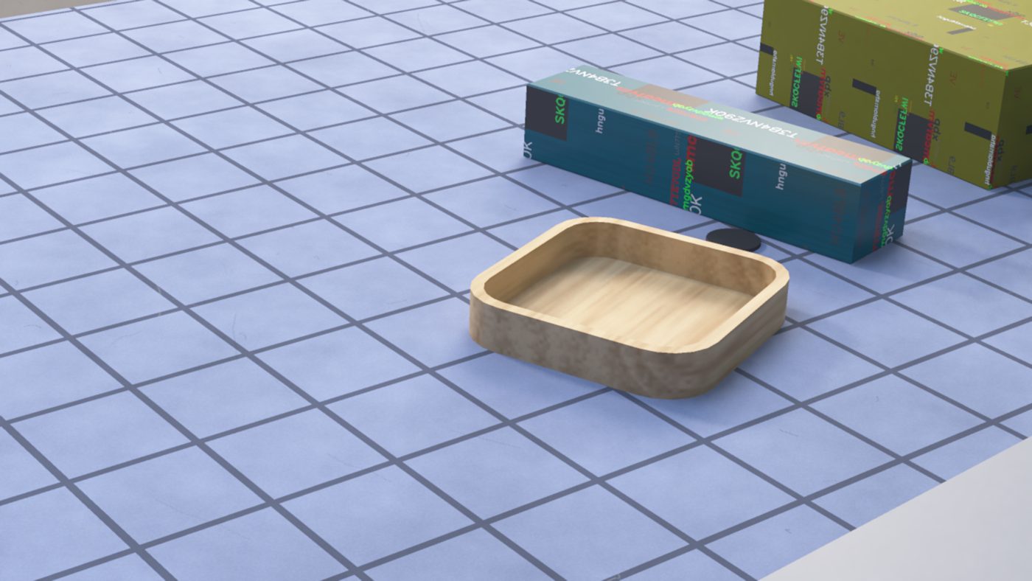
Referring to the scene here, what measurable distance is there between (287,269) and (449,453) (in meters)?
0.17

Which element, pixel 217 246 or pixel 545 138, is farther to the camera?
pixel 545 138

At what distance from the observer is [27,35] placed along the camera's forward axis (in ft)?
3.56

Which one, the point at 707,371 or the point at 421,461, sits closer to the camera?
the point at 421,461

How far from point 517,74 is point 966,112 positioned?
258 mm

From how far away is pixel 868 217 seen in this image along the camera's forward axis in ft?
2.73

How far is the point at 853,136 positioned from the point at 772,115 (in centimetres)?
4.8

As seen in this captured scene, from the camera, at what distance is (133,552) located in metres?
0.60

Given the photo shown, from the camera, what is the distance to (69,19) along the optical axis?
111.8 centimetres

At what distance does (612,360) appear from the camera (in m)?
0.72

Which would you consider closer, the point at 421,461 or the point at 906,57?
the point at 421,461

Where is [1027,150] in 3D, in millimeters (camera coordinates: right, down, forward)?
(248, -68, 930)

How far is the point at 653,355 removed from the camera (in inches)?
27.82

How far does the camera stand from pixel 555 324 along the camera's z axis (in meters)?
0.72

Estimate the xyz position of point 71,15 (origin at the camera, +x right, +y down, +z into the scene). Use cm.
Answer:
(-26.1, -16.2, 112.6)

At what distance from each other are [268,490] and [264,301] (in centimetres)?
15.0

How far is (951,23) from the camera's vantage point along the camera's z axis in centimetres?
96.5

